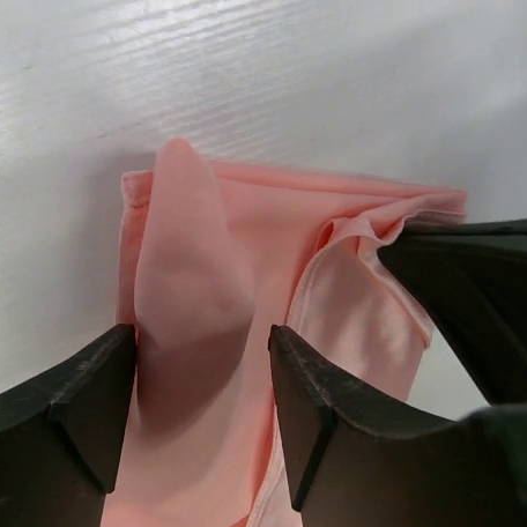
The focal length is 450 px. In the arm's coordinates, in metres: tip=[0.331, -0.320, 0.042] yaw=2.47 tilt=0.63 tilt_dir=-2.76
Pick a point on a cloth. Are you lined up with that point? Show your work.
Cloth: pixel (234, 249)
Spot straight below the gripper: (191, 316)
Gap right in the picture ≈ 0.020 m
Gap up in the picture ≈ 0.020 m
Picture right, in the arm's axes = (cos(yaw), sin(yaw)) = (cos(2.47), sin(2.47)) = (-0.783, 0.622)
Picture up, in the arm's axes = (-sin(yaw), cos(yaw)) = (-0.622, -0.783)
Move = gap right × picture right + gap up × picture up = 0.020 × (-0.783, 0.622) + 0.020 × (-0.622, -0.783) = (-0.028, -0.003) m
Target = tip + move = (0.331, -0.320) + (-0.028, -0.003) = (0.303, -0.323) m
Length of the move = √((-0.028)² + (-0.003)²) = 0.028 m
Lined up (within 0.02 m)? 0.028 ≥ 0.02, so no
